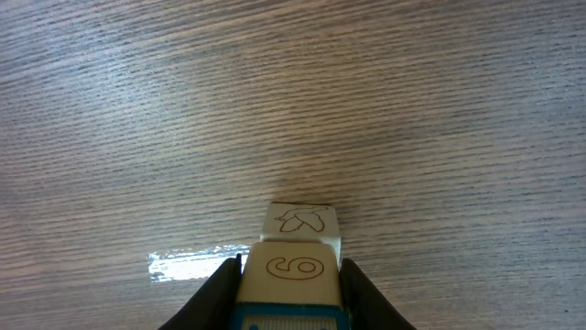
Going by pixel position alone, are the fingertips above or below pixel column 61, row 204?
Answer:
below
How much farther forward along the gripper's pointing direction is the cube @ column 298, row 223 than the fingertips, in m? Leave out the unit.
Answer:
0.032
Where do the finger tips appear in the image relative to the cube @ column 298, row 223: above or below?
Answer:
below
